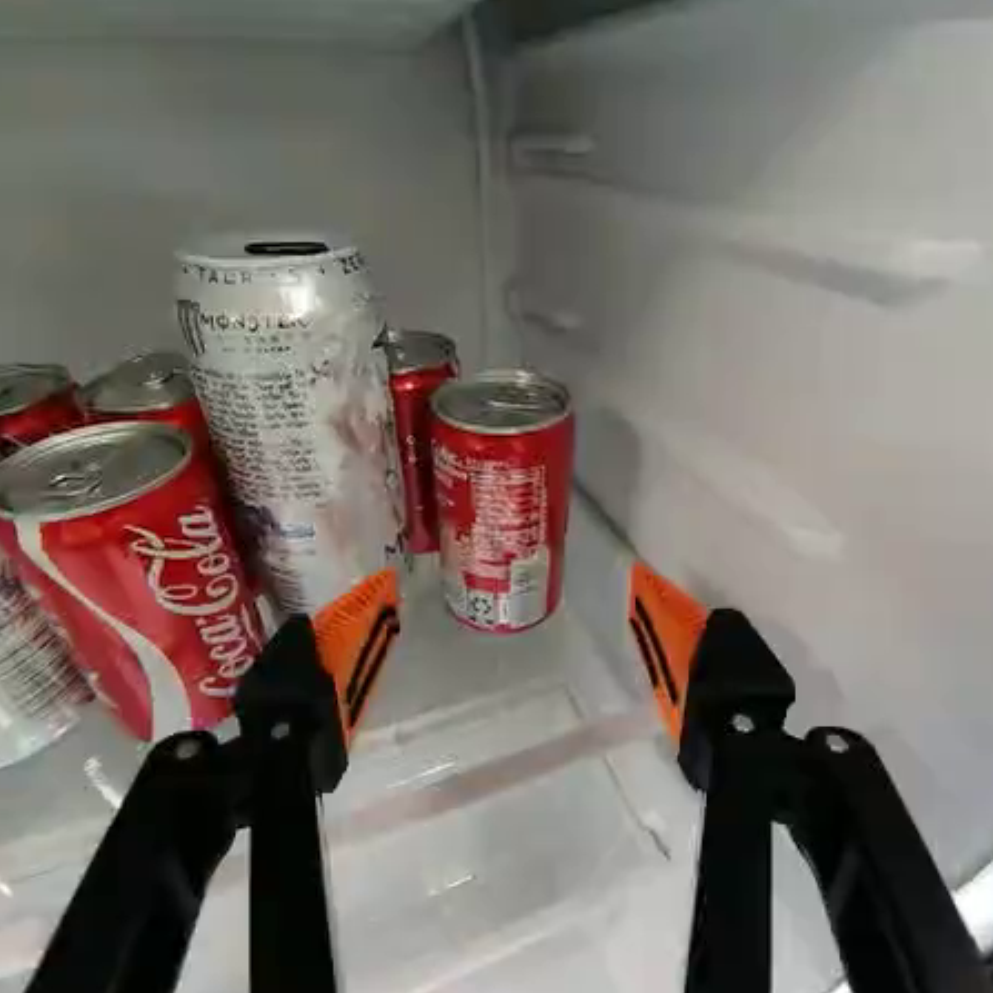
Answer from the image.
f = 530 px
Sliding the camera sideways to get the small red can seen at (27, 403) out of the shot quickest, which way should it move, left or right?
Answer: Right
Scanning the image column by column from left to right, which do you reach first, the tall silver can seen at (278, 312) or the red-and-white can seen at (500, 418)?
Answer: The tall silver can
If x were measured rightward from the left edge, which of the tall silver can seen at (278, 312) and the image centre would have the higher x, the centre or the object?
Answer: The centre
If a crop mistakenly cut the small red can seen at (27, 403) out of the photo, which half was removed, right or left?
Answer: Left
